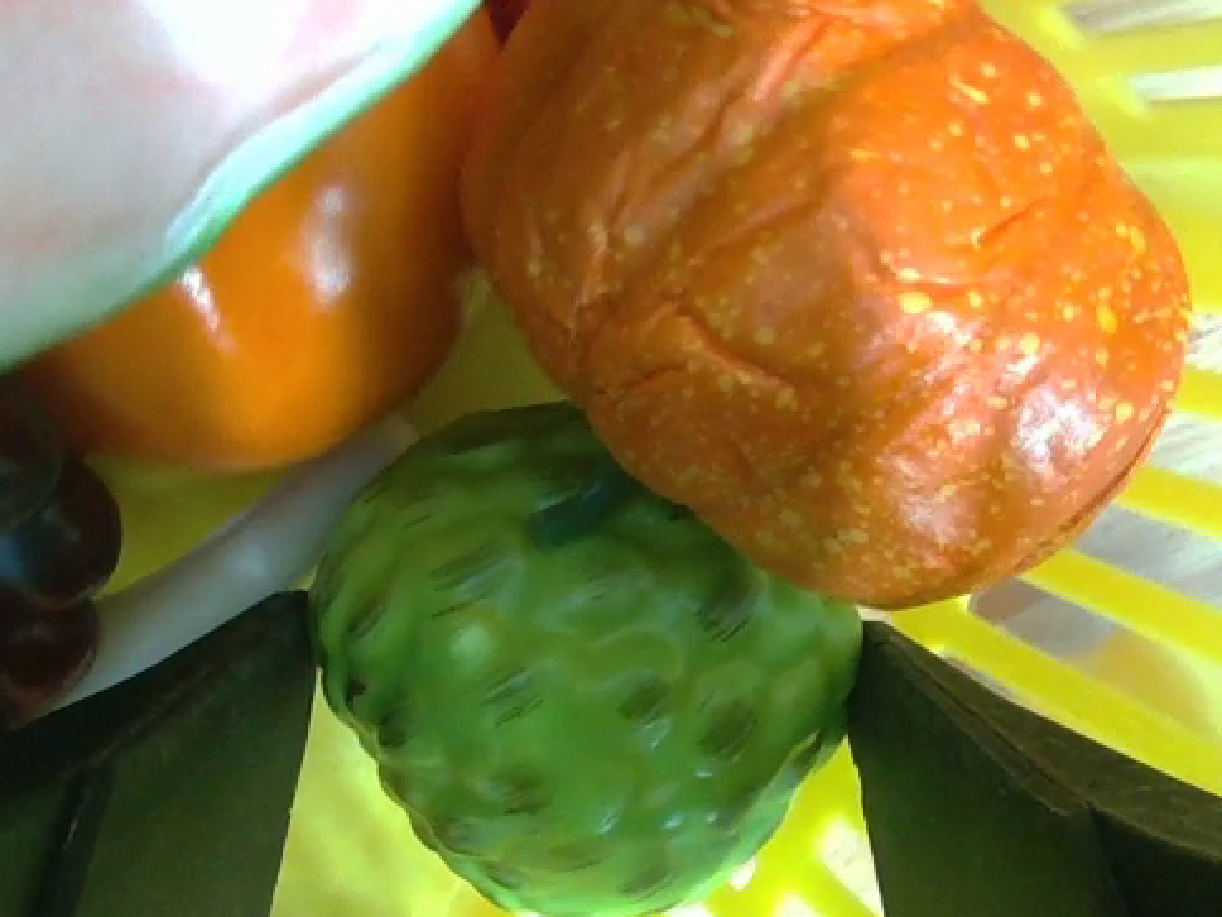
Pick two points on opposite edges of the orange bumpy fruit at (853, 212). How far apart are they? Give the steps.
True span ≈ 4.8 cm
Edges: (616, 454), (1021, 41)
Span in the image = √((1021 − 616)² + (454 − 41)²) = 578 px
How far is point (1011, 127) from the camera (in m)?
0.077
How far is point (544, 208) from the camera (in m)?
0.085
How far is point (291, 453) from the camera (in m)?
0.121
